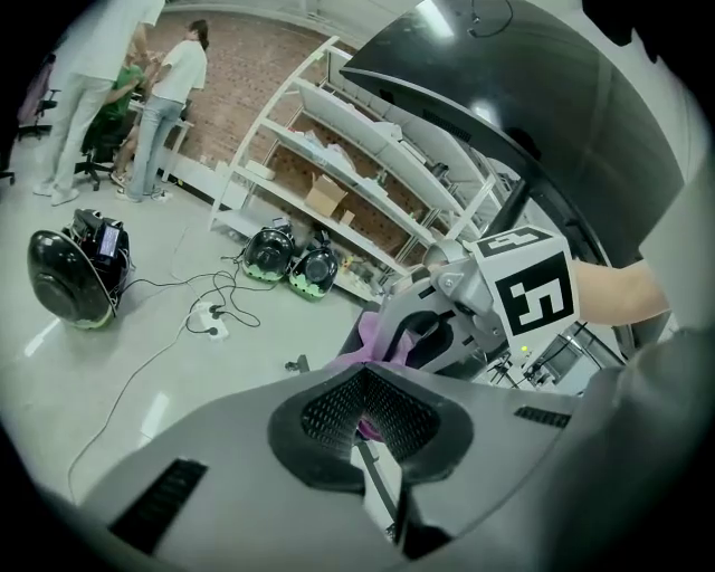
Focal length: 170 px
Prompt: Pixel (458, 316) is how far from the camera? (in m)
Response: 0.14 meters

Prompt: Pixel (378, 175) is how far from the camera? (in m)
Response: 1.61 meters

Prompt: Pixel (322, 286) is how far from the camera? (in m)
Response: 1.30 meters

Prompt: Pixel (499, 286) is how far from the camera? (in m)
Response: 0.09 meters

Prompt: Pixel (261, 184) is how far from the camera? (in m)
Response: 1.13 meters

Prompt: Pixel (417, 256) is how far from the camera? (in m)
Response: 2.35 meters

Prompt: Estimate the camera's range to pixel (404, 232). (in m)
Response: 2.20 meters

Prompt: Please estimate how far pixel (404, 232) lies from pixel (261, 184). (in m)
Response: 1.76 meters

